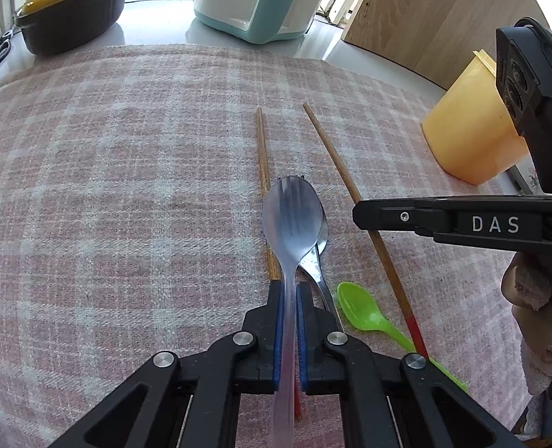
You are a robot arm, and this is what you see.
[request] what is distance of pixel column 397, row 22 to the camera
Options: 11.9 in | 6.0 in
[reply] 11.9 in
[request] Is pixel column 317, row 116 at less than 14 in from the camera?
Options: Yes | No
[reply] Yes
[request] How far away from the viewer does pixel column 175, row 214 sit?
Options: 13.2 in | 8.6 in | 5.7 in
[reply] 5.7 in
